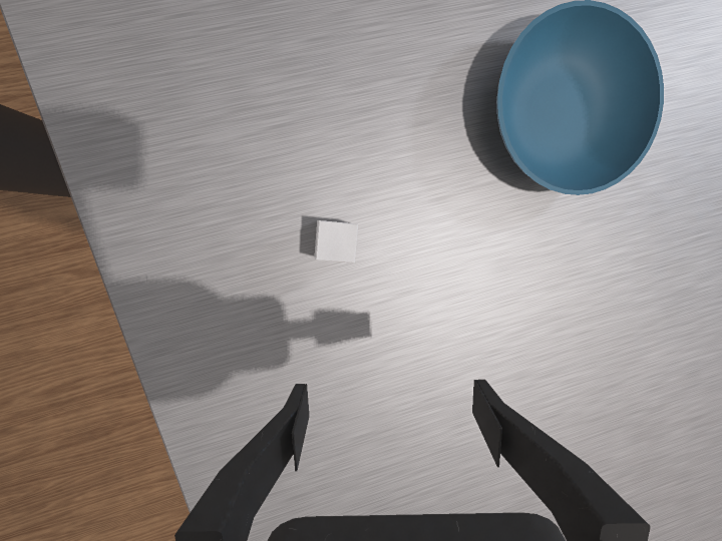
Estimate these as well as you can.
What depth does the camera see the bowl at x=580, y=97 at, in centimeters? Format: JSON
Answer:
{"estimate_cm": 25.2}
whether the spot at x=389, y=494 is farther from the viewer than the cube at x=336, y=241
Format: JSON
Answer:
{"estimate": true}
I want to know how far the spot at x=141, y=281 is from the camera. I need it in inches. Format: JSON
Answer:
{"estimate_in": 9.0}
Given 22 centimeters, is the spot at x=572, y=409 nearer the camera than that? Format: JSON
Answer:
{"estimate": false}
